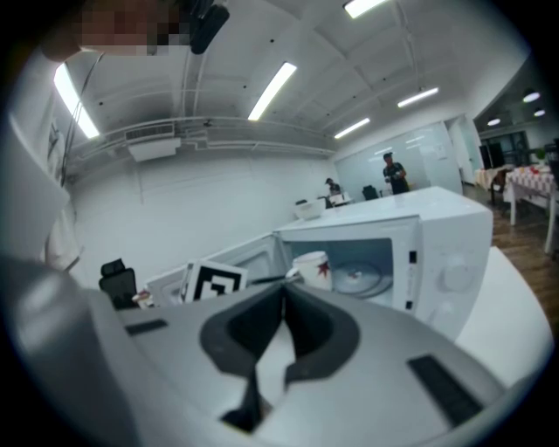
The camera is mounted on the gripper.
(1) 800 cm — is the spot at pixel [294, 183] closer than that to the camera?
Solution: Yes
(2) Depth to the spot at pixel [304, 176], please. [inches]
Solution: Roughly 170.5 in.
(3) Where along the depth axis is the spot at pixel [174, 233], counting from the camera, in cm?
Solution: The depth is 231.3 cm.
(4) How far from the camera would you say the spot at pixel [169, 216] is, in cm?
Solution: About 228.5 cm.
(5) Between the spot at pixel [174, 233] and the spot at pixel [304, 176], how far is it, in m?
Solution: Close to 4.043 m.
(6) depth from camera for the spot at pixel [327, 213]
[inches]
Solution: That's 16.4 in.
